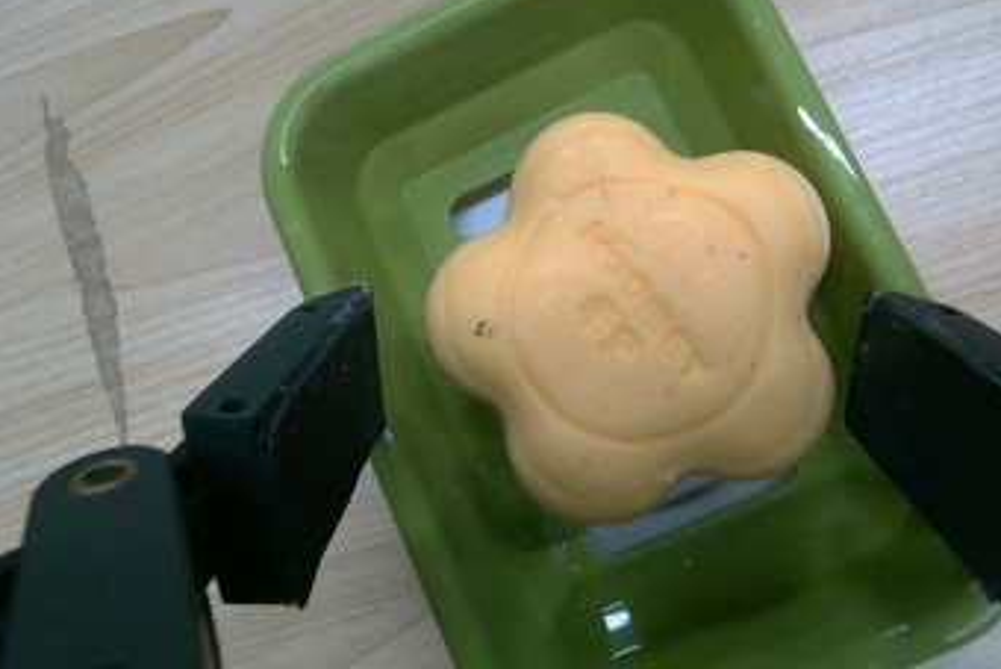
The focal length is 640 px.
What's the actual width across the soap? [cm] 5.4 centimetres.
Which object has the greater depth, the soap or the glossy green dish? The glossy green dish.
